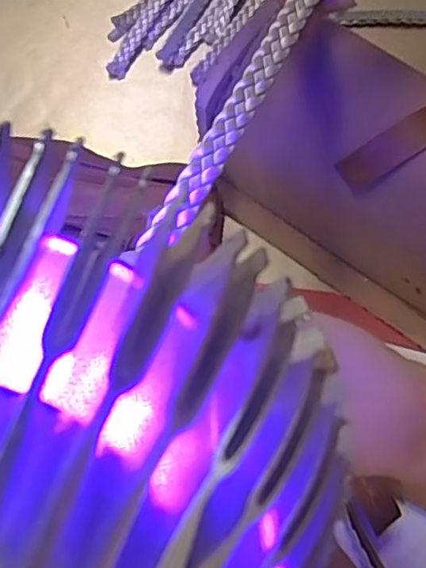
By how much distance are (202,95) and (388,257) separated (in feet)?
0.49

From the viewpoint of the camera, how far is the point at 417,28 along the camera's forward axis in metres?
0.45

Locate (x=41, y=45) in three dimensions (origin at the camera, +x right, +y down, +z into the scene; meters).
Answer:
(-0.137, -0.192, 0.445)

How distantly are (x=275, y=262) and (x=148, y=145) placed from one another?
0.423 ft

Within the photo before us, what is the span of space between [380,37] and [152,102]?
188 mm

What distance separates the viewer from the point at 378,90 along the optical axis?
32.2 cm

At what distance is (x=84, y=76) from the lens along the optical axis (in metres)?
0.44

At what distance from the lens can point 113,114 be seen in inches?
16.97

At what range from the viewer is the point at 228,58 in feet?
1.06

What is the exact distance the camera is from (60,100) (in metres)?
0.44

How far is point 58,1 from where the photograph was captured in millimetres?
454

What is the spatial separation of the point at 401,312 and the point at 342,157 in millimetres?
123

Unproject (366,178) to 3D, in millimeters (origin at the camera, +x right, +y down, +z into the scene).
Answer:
(86, -61, 325)

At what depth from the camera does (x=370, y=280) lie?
39.5 cm

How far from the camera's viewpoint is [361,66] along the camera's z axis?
0.32 metres

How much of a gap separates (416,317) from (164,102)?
238 mm

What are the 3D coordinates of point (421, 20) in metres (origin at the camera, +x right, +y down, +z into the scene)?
(0.166, -0.211, 0.448)
